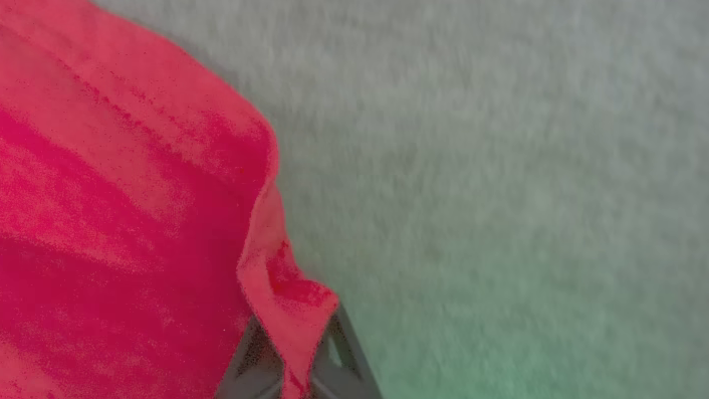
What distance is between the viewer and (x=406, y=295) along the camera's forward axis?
0.335ft

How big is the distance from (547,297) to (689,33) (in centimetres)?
6.6

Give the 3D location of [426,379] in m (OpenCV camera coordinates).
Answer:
(0.014, 0.036, 0.101)

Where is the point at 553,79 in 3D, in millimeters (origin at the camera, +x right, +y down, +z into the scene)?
(41, -25, 111)

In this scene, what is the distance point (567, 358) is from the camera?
0.345ft

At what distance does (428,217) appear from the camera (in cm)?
10.4

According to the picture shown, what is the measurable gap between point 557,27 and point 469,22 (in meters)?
0.019

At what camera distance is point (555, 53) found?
0.112 meters

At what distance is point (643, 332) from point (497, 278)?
32 millimetres

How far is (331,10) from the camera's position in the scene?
10.7cm

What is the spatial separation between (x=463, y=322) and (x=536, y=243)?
0.022m

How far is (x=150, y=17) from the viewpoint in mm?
105

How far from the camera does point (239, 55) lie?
104 millimetres

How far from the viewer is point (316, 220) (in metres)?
0.102

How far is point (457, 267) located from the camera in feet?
0.341

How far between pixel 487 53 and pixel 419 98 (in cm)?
1.8

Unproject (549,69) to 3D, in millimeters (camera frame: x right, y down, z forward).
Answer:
(41, -27, 111)

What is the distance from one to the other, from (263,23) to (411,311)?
6.7cm
